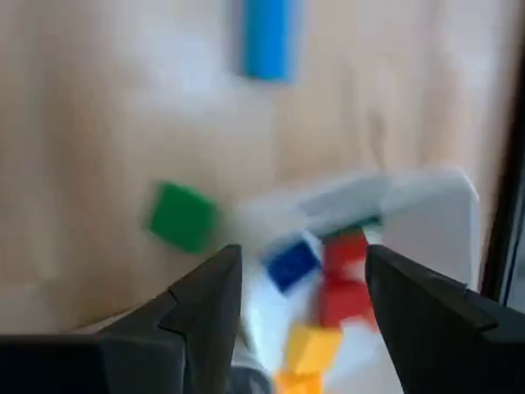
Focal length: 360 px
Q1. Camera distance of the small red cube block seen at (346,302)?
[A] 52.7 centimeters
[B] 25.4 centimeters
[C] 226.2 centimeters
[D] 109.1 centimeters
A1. [B] 25.4 centimeters

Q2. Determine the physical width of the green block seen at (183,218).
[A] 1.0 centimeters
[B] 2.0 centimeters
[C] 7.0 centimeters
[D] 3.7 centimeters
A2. [D] 3.7 centimeters

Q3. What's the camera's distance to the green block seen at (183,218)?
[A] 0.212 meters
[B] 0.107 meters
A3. [A] 0.212 meters

